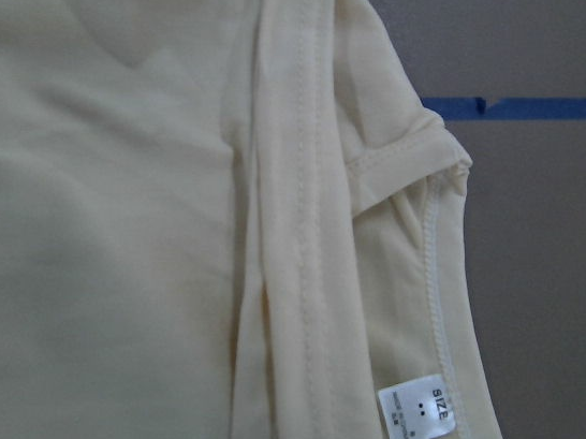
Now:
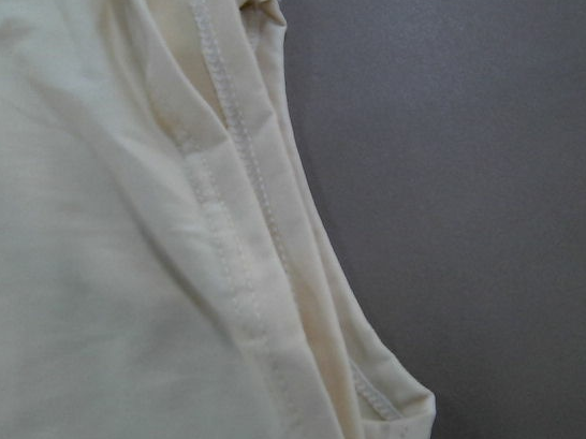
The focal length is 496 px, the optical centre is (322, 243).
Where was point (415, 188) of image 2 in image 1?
[573, 390]
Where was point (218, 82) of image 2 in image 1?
[402, 251]
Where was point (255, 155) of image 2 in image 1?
[442, 344]
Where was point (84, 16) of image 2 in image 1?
[251, 138]
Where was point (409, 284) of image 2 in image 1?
out of view
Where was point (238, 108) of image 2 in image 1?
[425, 288]
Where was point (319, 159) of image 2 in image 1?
[490, 348]
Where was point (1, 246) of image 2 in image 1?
[154, 422]
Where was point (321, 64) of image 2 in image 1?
[493, 244]
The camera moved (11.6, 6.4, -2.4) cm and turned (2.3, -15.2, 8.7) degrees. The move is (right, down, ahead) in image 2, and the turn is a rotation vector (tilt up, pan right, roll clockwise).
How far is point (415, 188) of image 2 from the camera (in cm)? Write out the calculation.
Match in image 1: (573, 390)
Lens distortion: small
Without the rotation = (573, 390) rotated by (-2.3, 15.2, -8.7) degrees = (802, 385)
Shift in x = 802 - 415 = 387 px
Pixels from centre = 802 - 322 = 480 px
Depth = (focal length · move right - pixels from centre · move ahead) / shift = (496 · 11.6 - 480 · (-2.4)) / 387 = (5753.6 - (-1152)) / 387 = 6905.6 / 387 = 17.8 cm
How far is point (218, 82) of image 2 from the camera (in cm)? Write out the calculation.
Match in image 1: (402, 251)
Lens distortion: small
Without the rotation = (402, 251) rotated by (-2.3, 15.2, -8.7) degrees = (548, 249)
Shift in x = 548 - 218 = 330 px
Pixels from centre = 548 - 322 = 226 px
Depth = (focal length · move right - pixels from centre · move ahead) / shift = (496 · 11.6 - 226 · (-2.4)) / 330 = (5753.6 - (-542.4)) / 330 = 6296 / 330 = 19.1 cm
